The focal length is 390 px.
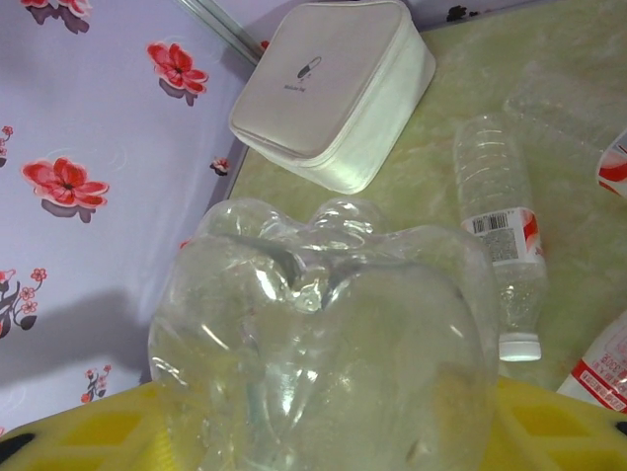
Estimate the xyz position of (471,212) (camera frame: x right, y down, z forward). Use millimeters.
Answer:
(144, -21, 348)

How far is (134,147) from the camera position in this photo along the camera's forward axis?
2.147ft

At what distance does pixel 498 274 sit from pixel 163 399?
29.9 centimetres

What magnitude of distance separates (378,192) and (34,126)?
501 millimetres

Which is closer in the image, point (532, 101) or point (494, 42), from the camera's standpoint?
point (532, 101)

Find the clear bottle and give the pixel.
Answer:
(323,325)

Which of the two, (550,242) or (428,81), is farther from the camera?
(428,81)

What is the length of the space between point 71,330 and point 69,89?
0.381 metres

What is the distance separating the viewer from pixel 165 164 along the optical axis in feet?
2.284

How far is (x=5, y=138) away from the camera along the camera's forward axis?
53.2 cm

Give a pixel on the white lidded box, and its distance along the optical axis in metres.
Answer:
(333, 88), 0.471 metres

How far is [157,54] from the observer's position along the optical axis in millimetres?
656

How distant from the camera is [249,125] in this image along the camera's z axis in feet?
1.852

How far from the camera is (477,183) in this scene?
36.0 cm

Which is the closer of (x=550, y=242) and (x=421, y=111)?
(x=550, y=242)

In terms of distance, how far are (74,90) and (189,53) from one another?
0.209 m

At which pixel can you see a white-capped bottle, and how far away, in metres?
(506, 236), 0.319 metres

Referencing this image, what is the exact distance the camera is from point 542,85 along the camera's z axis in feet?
1.320

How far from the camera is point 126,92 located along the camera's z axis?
0.632m

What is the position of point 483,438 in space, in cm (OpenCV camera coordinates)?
(3.0, 3.6, 6.7)
